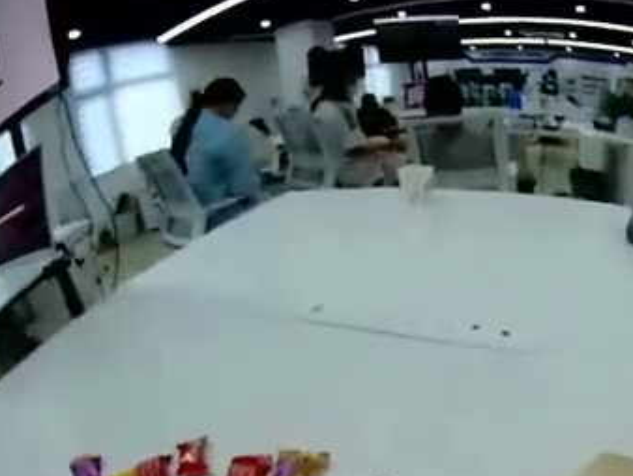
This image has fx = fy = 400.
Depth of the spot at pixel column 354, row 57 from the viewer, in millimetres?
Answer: approximately 3605 mm
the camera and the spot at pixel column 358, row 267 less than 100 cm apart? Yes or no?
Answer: yes
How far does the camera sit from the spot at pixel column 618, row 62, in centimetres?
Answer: approximately 421.6 cm
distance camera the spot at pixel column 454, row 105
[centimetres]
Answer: approximately 176.4 cm
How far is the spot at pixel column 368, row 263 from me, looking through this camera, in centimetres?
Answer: approximately 59.8 cm
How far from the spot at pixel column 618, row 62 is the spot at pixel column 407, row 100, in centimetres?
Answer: approximately 418.4 cm
